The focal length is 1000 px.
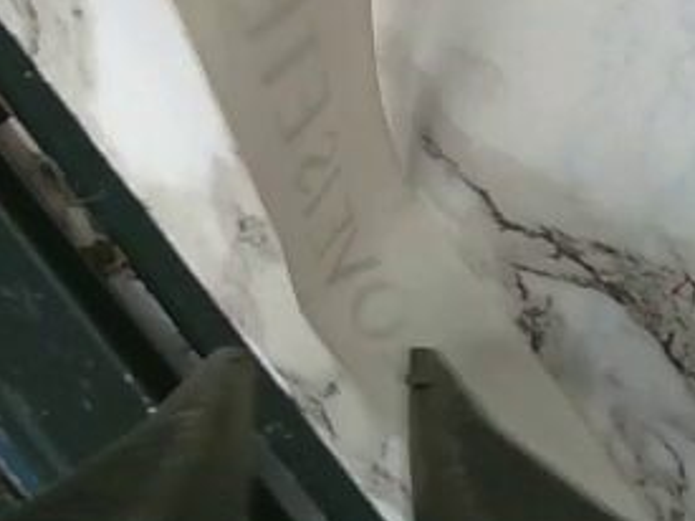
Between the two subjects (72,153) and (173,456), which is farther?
(72,153)

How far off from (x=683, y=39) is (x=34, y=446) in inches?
7.36

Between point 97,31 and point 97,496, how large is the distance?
10.7cm

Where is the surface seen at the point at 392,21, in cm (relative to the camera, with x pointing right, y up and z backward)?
(0.7, 3.4, -14.2)

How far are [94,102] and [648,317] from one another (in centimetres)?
10.5

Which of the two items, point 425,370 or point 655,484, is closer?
point 425,370

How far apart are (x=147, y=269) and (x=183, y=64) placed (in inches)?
2.13

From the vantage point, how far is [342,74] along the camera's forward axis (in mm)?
143

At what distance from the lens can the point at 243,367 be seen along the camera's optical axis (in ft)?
0.430

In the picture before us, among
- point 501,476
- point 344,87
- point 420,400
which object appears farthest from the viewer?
point 344,87

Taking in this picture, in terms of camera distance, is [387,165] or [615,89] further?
[387,165]

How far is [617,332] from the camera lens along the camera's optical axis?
0.478ft

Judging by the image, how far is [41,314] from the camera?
0.731 ft

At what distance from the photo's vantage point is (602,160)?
0.135 meters

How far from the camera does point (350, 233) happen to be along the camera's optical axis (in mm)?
157

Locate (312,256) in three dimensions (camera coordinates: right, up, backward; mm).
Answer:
(-6, 1, -159)

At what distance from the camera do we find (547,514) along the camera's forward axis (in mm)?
84

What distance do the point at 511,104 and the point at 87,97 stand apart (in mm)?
84

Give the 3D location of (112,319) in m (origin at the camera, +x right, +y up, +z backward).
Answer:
(-0.051, -0.013, -0.217)

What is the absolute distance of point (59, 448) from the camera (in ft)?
0.793

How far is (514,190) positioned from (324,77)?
0.032 m

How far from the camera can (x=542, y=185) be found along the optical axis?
142mm

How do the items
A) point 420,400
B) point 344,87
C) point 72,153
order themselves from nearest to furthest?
point 420,400
point 344,87
point 72,153
